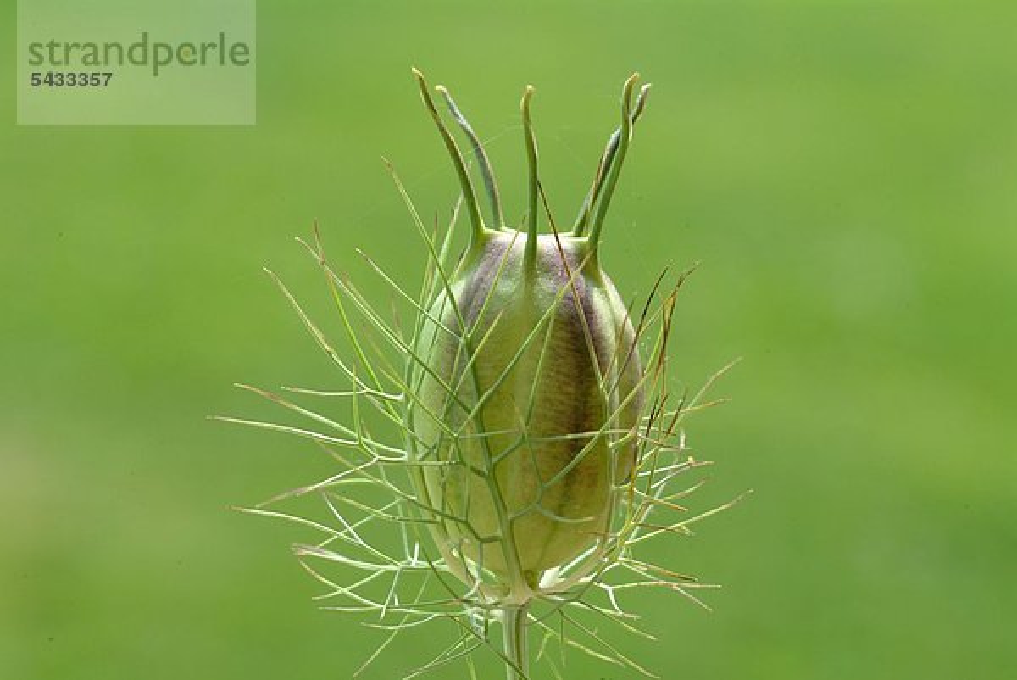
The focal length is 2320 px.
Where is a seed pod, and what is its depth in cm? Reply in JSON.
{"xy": [526, 379], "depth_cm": 18.9}
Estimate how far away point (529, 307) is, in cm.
18.9
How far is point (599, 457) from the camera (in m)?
0.193
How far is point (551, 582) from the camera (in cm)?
20.7
